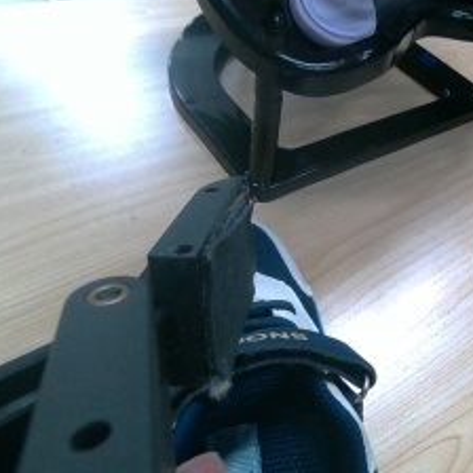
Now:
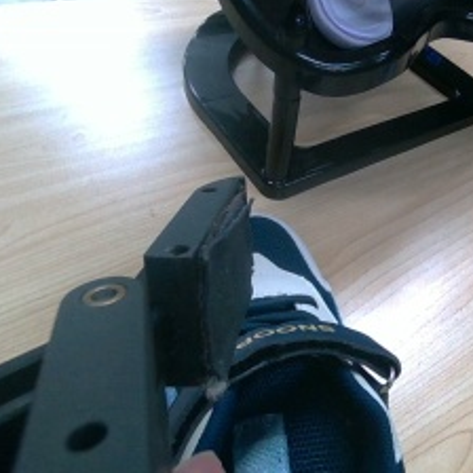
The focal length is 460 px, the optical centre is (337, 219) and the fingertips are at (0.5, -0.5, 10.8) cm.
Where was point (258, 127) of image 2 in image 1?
[243, 129]
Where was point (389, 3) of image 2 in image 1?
[372, 1]
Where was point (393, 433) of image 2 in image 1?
[367, 445]
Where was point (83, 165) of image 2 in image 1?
[63, 169]
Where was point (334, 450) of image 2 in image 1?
[309, 462]
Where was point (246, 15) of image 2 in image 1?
[224, 15]
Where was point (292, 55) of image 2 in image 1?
[272, 55]
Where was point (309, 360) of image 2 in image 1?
[283, 368]
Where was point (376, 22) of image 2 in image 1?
[359, 20]
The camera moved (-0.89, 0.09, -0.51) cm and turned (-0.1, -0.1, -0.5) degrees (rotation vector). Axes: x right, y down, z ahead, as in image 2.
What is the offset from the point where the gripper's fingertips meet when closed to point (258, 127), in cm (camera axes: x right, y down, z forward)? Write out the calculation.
Same point in image 1: (243, 129)
Lens distortion: small, but there's too little parallax to triangulate reliably
Depth ≈ 34.4 cm
Right of the camera = (x - centre x) × depth / focal length = (258 - 337) × 34.4 / 460 = -5.9 cm
Down from the camera = (y - centre y) × depth / focal length = (127 - 219) × 34.4 / 460 = -6.9 cm
From the fingertips = (right, down, depth) - fingertips = (-5.9, -6.9, 34.4) - (0.5, -0.5, 10.8) = (-6.4, -6.4, 23.6) cm
Between the fingers? no
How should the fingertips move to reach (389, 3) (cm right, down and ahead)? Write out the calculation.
Same point in image 1: (372, 1)
Lens distortion: small
With the camera's turn undone = (372, 1) rotated by (0.1, 0.1, 0.5) degrees = (375, 0)
Parallax in x = 375 - 389 = -14 px
Pixels from centre = 375 - 337 = 38 px
Depth = (focal length × move right - pixels from centre × move ahead) / parallax = (460 × (-0.89) - 38 × (-0.51)) / (-14) = (-409.4 - (-19.38)) / (-14) = -390.02 / (-14) = 27.9 cm
Right of the camera = (x - centre x) × depth / focal length = (389 - 337) × 27.9 / 460 = 3.2 cm
Down from the camera = (y - centre y) × depth / focal length = (3 - 219) × 27.9 / 460 = -13.1 cm
From the fingertips = (right, down, depth) - fingertips = (3.2, -13.1, 27.9) - (0.5, -0.5, 10.8) = (2.7, -12.6, 17.1) cm
Between the fingers? no
